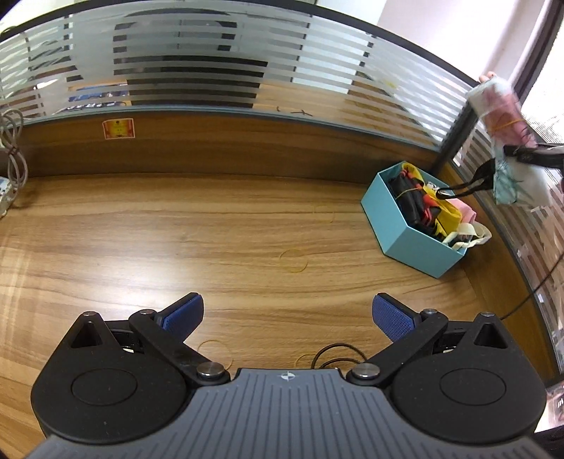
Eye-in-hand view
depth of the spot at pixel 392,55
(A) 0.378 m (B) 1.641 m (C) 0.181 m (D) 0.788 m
(A) 0.378 m
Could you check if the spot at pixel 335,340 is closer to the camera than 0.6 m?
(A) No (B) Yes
(B) Yes
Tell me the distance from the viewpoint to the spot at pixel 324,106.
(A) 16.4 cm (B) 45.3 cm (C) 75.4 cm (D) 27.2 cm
(B) 45.3 cm
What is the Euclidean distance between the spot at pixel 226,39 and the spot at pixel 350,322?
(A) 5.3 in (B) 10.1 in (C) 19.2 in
(C) 19.2 in
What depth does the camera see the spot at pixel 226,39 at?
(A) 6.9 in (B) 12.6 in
(B) 12.6 in
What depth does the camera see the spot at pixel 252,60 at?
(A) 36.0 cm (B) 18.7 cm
(A) 36.0 cm
